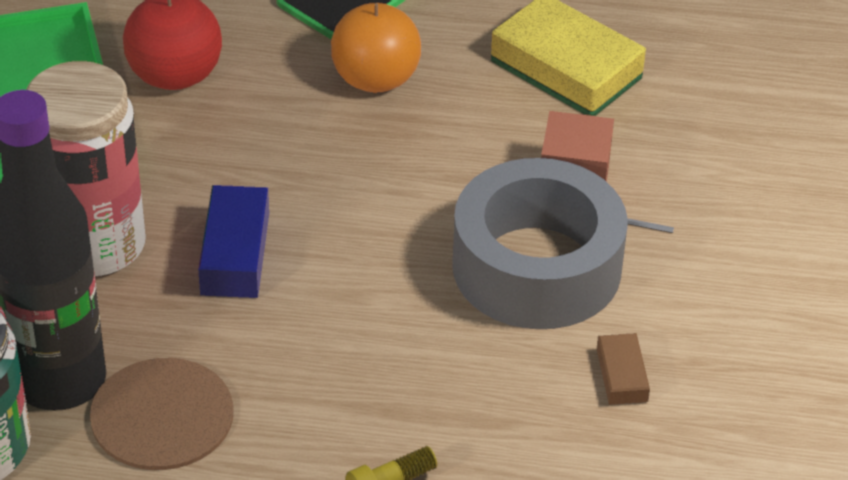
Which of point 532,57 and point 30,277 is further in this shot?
point 532,57

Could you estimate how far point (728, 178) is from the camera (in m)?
1.54

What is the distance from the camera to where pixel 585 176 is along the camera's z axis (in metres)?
1.47

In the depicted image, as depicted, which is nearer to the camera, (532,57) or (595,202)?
(595,202)

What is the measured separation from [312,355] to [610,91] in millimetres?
327

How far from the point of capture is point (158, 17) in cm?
154.9

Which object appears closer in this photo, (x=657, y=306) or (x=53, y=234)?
(x=53, y=234)

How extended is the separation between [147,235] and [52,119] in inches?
5.96

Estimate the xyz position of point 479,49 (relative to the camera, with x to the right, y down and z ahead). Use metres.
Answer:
(0.042, -0.144, 1.633)

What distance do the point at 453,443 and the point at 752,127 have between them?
14.78 inches

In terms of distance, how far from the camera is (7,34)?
5.343 ft

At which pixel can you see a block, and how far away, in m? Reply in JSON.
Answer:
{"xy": [623, 369], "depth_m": 1.386}

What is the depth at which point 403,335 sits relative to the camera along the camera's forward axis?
1.42 meters

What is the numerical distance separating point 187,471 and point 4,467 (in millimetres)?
112

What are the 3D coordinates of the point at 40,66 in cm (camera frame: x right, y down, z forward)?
(-28.5, -12.9, 160.3)

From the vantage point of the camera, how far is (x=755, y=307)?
1448mm

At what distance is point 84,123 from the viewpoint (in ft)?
4.45

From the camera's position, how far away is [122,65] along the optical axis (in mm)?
1611
